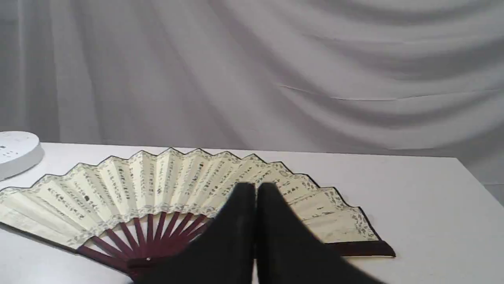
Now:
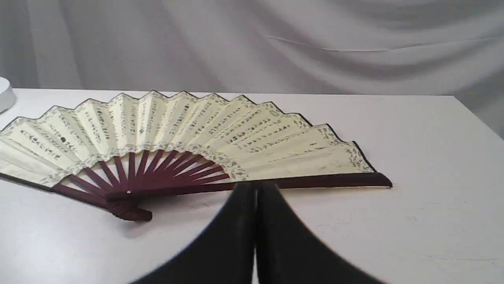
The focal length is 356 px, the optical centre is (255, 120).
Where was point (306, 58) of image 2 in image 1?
[315, 106]
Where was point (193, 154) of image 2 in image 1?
[207, 218]
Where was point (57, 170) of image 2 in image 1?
[81, 232]
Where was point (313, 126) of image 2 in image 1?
[320, 188]
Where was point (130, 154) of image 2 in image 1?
[148, 216]
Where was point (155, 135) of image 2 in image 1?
[172, 195]
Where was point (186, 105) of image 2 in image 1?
[201, 164]
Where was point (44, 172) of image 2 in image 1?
[69, 233]
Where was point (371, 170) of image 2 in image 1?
[376, 238]
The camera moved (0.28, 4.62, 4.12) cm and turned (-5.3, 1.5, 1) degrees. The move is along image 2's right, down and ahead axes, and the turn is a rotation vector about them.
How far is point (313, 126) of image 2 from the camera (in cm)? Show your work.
In image 1: (320, 188)
Lens distortion: small
With the camera's turn undone = (320, 188) rotated by (5.3, -1.5, -1) degrees = (310, 153)
Parallax in y = 153 - 126 = 27 px
Pixels from centre = 153 - 120 = 33 px
Depth = (focal length * move down - pixels from centre * move ahead) / parallax = (356 * 4.62 - 33 * 4.12) / 27 = (1644.72 - 135.96) / 27 = 1508.76 / 27 = 55.9 cm
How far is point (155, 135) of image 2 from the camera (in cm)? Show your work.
In image 1: (172, 195)
Lens distortion: small
With the camera's turn undone = (172, 195) rotated by (5.3, -1.5, -1) degrees = (164, 163)
Parallax in y = 163 - 135 = 28 px
Pixels from centre = 163 - 120 = 43 px
Depth = (focal length * move down - pixels from centre * move ahead) / parallax = (356 * 4.62 - 43 * 4.12) / 28 = (1644.72 - 177.16) / 28 = 1467.56 / 28 = 52.4 cm
